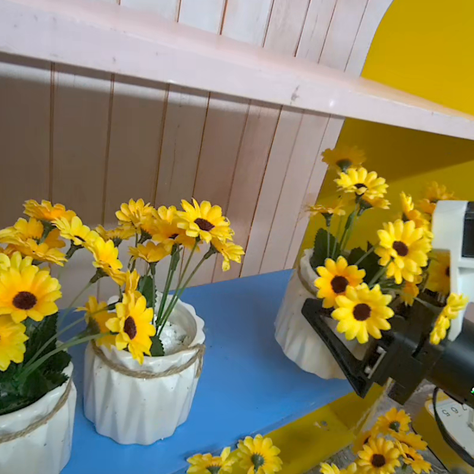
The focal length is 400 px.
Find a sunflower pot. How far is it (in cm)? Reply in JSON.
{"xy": [136, 397], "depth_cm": 28.1}
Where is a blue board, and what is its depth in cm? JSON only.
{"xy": [255, 394], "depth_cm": 37.7}
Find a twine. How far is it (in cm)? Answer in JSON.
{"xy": [199, 347], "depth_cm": 29.8}
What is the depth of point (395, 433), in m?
0.406
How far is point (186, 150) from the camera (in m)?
0.584
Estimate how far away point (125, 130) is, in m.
0.519
